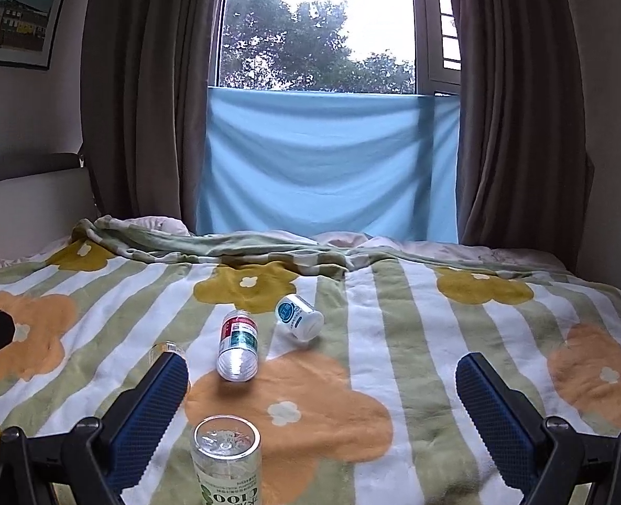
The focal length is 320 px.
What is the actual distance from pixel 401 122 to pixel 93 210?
1.333m

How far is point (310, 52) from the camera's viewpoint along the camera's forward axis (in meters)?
1.111

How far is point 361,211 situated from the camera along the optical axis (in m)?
1.289

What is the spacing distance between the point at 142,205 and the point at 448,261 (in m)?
1.080

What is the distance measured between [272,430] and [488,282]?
56.9 cm

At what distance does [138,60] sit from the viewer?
3.017 ft

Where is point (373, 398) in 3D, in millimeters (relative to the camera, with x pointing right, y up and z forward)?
(84, -197, 397)

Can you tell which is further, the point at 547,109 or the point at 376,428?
the point at 547,109

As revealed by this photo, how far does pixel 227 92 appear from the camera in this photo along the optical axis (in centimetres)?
115.0

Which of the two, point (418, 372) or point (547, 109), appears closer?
point (418, 372)

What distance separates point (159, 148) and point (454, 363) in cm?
108.1

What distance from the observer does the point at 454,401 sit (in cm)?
37.8

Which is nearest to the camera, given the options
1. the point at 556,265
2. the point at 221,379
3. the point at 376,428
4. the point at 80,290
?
the point at 376,428

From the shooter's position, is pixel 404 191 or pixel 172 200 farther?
pixel 404 191

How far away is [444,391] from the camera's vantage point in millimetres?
400

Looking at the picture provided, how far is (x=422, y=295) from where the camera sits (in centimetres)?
63.4

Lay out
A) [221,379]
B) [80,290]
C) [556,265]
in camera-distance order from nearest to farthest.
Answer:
[221,379], [80,290], [556,265]

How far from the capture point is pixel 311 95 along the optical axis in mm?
1172

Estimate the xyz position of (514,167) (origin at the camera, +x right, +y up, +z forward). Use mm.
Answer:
(801, 342, 1052)

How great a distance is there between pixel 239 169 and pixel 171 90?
443 millimetres

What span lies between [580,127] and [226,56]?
4.935ft

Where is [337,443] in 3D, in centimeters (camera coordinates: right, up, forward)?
(3.0, -21.9, 32.2)

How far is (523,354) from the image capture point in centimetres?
44.4
